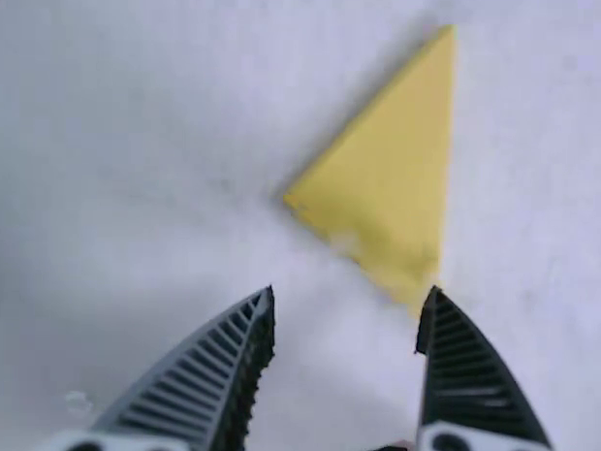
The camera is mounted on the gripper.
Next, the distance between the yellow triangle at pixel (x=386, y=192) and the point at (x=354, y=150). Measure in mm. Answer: Approx. 17 mm
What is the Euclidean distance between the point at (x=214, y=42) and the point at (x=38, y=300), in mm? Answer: Approx. 112 mm
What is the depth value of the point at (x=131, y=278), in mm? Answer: Approx. 156 mm
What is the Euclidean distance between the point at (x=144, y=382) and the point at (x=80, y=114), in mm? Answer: Approx. 90 mm
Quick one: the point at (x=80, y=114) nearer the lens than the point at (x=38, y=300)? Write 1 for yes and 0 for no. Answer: 1
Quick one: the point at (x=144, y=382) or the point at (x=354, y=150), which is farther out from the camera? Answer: The point at (x=354, y=150)
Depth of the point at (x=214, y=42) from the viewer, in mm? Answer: Approx. 129 mm
